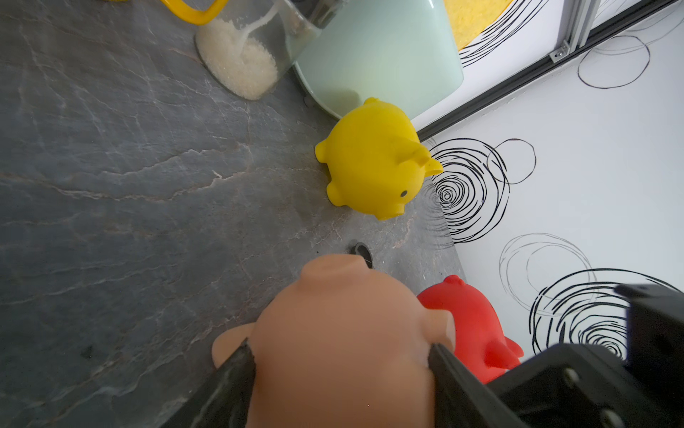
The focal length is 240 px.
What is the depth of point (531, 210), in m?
0.65
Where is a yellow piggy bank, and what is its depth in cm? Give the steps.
Position in the image: (369, 162)
Endpoints: (328, 197), (416, 133)
Apparent size = √((416 - 328)² + (197 - 133)²) = 109 px
Actual size ≈ 10.9 cm
Depth = focal length × actual size / apparent size = 240 × 10.9 / 109 = 24.0 cm
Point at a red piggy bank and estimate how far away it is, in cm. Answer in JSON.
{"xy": [469, 322], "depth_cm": 25.9}
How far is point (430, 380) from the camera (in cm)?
8.3
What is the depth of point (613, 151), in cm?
56.8
